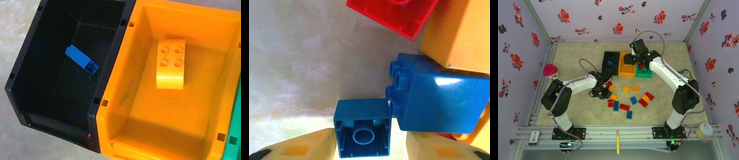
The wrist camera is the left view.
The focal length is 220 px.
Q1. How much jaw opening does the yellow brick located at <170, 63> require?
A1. 3.1 cm

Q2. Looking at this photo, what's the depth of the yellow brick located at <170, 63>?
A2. 25.9 cm

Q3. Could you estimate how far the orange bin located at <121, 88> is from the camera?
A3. 23.9 cm

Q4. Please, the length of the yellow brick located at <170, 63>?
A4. 6.0 cm

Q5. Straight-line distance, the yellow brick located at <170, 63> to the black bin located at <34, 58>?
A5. 16.8 cm

